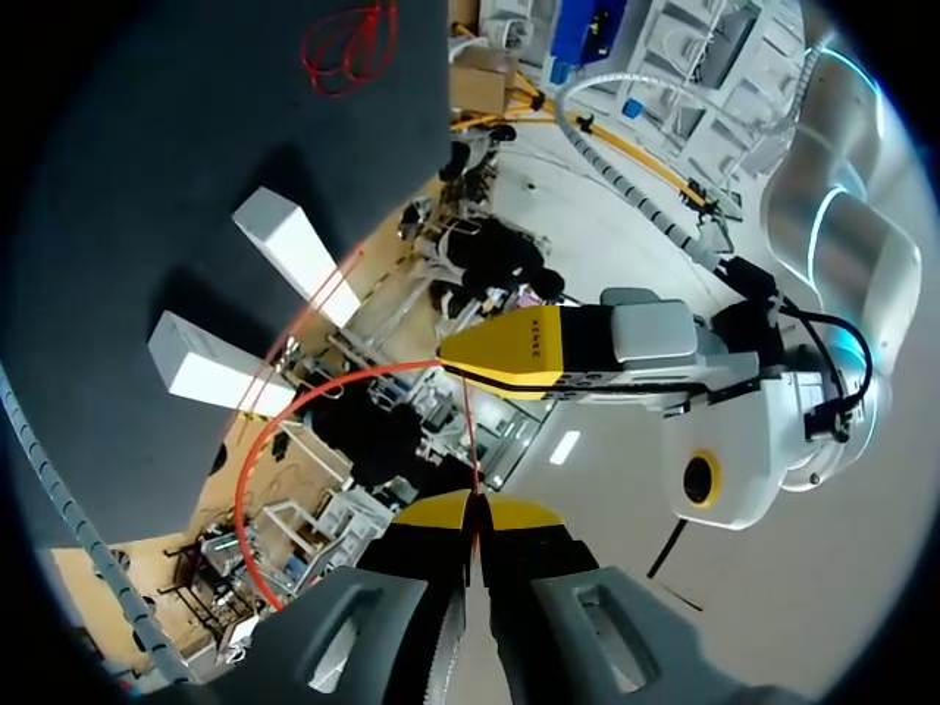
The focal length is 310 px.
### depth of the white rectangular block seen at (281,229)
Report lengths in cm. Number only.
28.6

